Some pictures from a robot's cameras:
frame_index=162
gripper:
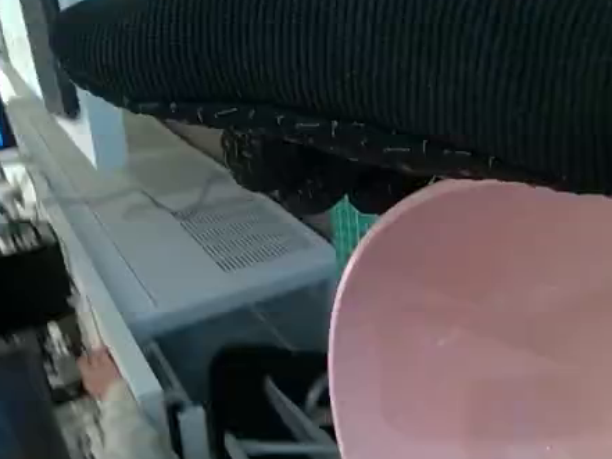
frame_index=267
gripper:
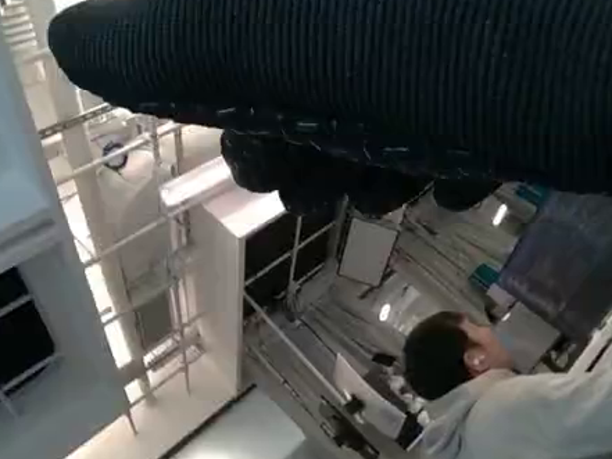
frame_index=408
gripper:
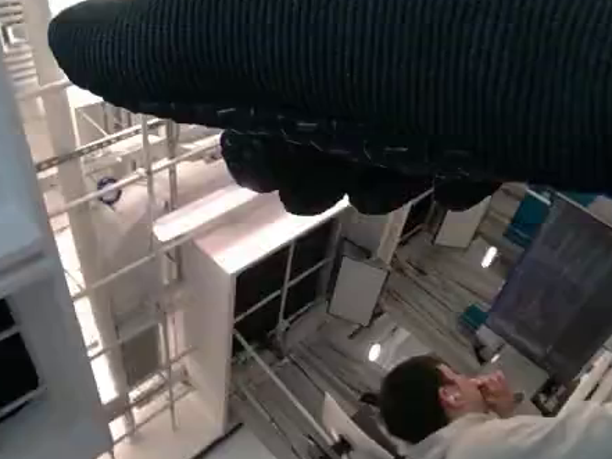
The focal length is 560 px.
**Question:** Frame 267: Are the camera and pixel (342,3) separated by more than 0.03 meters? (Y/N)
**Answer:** Y

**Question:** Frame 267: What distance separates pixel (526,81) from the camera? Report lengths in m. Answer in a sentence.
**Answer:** I'd estimate 0.062 meters.

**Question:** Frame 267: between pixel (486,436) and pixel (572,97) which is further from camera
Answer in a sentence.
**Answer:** Pixel (486,436) is further away.

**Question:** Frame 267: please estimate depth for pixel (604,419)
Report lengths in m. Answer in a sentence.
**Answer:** It's roughly 0.862 meters from the lens.

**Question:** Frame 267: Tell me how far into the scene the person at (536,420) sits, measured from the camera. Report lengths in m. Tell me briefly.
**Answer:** Depth: 0.927 meters.

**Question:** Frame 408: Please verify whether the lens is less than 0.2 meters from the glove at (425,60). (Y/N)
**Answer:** Y

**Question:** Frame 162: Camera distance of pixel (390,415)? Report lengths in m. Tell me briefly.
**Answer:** Estimated at 0.161 meters.

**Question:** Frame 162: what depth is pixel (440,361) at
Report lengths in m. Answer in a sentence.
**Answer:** The camera is 0.157 meters from pixel (440,361).

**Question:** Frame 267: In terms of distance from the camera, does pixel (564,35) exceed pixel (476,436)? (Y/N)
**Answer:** N

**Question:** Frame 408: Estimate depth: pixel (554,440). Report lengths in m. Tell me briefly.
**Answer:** Around 0.954 meters.

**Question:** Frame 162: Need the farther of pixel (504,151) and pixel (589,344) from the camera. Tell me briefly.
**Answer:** Farther: pixel (589,344)

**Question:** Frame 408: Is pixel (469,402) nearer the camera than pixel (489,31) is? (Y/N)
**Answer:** N

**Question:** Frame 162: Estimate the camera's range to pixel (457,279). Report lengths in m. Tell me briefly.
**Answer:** Roughly 0.140 meters from the viewpoint.

